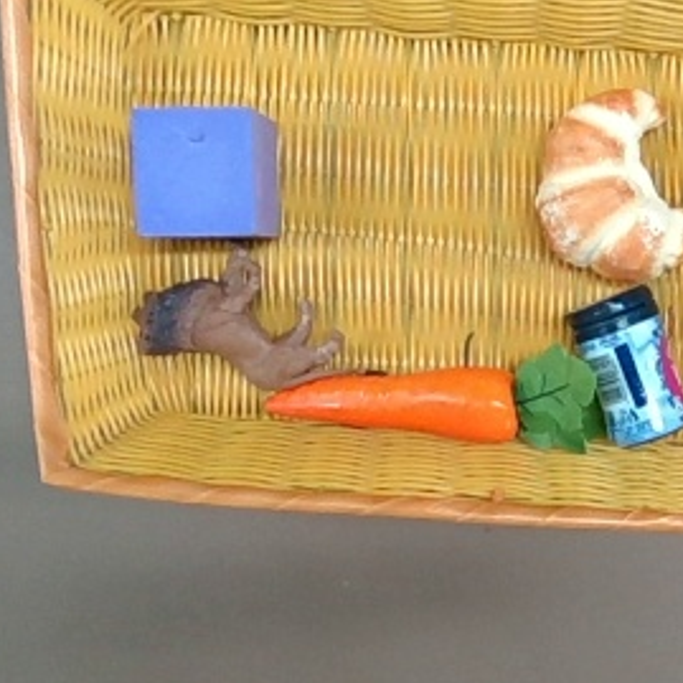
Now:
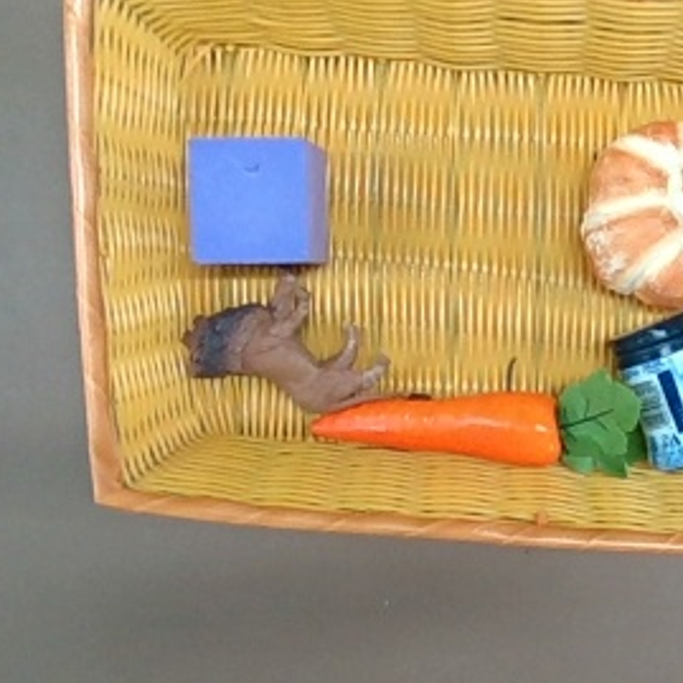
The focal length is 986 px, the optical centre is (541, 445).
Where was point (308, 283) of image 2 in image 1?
[260, 257]
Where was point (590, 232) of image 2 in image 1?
[544, 203]
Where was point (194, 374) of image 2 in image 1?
[144, 351]
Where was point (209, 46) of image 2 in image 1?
[154, 15]
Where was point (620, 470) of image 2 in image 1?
[579, 446]
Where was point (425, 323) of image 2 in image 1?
[380, 298]
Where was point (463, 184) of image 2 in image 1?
[417, 155]
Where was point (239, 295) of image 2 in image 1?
[191, 270]
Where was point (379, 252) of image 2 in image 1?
[332, 226]
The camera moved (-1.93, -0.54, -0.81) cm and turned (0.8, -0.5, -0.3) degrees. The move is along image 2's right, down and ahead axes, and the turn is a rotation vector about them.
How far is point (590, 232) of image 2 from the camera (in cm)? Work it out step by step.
Same point in image 1: (544, 203)
Lens distortion: small
Without the rotation = (544, 203) rotated by (-0.8, 0.5, 0.3) degrees = (554, 218)
Parallax in x = 554 - 590 = -36 px
Pixels from centre = 554 - 541 = 13 px
Depth = (focal length * move right - pixels from centre * move ahead) / parallax = (986 * (-1.93) - 13 * (-0.81)) / (-36) = (-1902.98 - (-10.53)) / (-36) = -1892.45 / (-36) = 52.6 cm
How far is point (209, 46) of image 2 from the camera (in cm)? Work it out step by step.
Same point in image 1: (154, 15)
Lens distortion: small
Without the rotation = (154, 15) rotated by (-0.8, 0.5, 0.3) degrees = (168, 31)
Parallax in x = 168 - 209 = -41 px
Pixels from centre = 168 - 541 = -373 px
Depth = (focal length * move right - pixels from centre * move ahead) / parallax = (986 * (-1.93) - (-373) * (-0.81)) / (-41) = (-1902.98 - 302.13) / (-41) = -2205.11 / (-41) = 53.8 cm
